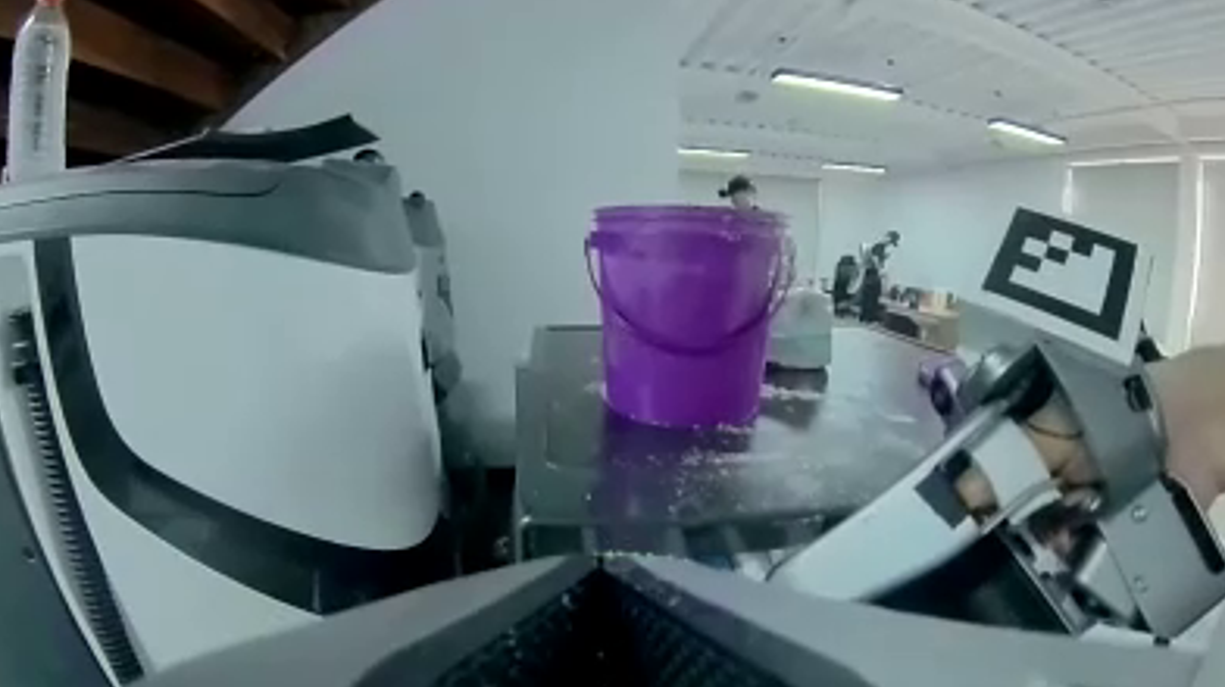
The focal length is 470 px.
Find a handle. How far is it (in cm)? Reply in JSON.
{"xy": [782, 276], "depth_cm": 35.2}
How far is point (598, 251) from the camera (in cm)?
36.4
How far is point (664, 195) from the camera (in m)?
1.633
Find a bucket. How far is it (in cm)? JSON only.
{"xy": [692, 282], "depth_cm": 32.3}
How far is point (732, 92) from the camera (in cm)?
366.7
